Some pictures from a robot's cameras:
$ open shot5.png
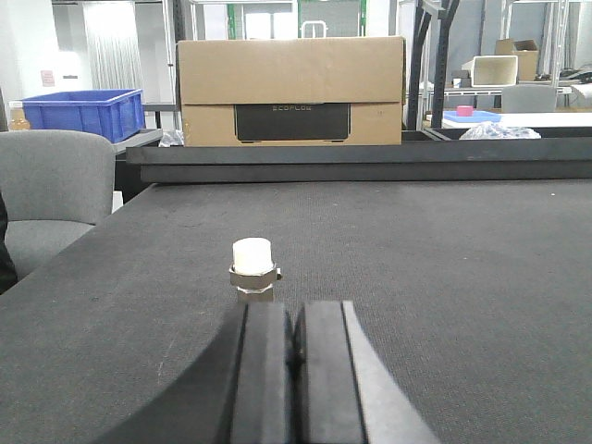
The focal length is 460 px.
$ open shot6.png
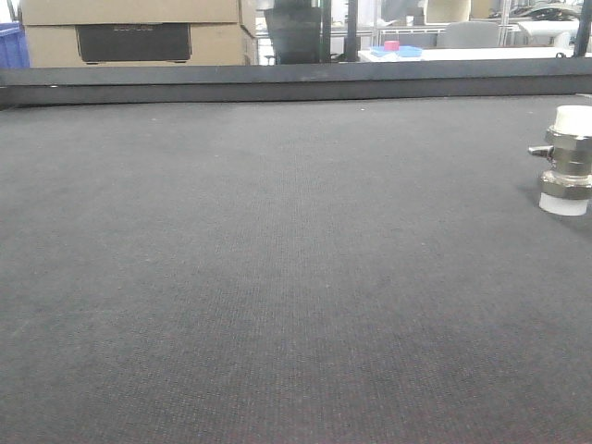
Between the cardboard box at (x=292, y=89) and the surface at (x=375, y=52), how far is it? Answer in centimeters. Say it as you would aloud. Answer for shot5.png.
Seventeen centimetres.

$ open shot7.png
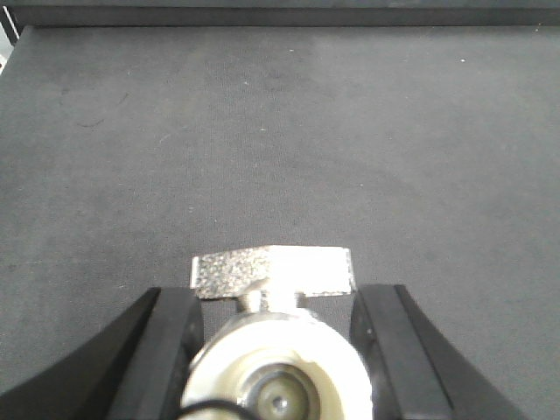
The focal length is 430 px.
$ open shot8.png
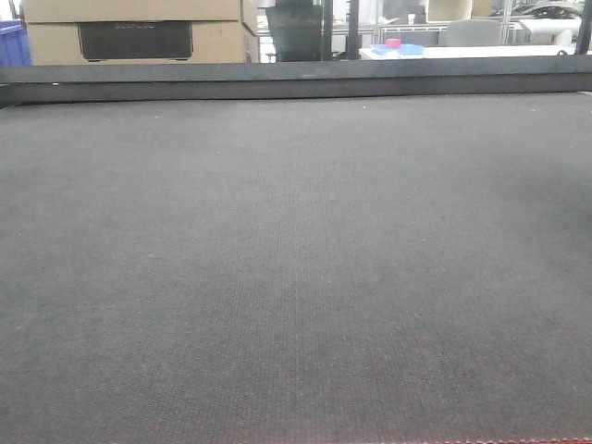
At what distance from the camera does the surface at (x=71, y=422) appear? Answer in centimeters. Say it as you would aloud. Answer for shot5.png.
Thirty-two centimetres.

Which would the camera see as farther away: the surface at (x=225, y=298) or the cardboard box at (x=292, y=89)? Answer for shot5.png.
The cardboard box at (x=292, y=89).

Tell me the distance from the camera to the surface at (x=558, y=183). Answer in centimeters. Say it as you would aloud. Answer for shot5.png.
Eighty-eight centimetres.

